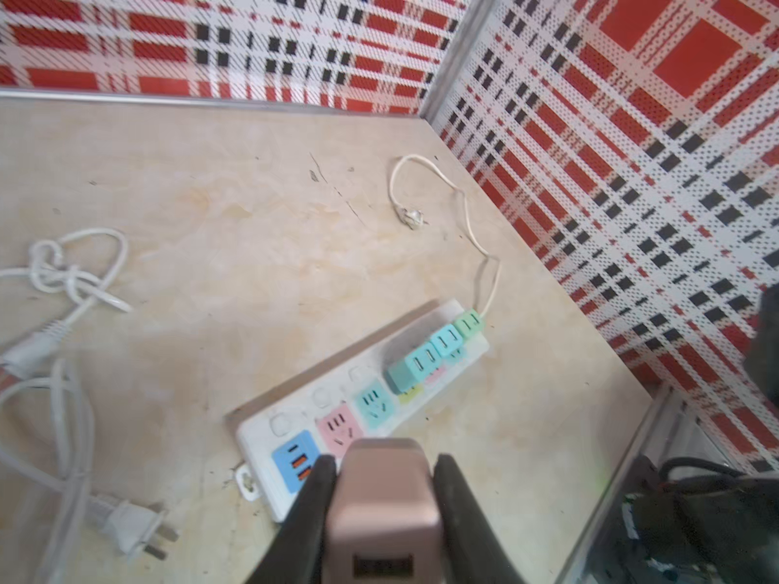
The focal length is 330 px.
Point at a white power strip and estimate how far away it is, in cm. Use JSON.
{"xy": [346, 406], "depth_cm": 30.8}
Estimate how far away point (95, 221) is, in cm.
33.4
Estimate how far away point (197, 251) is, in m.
0.363
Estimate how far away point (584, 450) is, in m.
0.441
